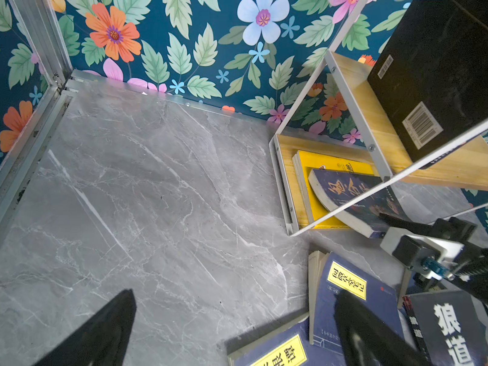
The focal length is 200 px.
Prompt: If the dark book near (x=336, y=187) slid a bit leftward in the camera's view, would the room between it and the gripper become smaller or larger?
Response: smaller

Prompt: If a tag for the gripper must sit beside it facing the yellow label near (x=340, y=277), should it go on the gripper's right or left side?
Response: right

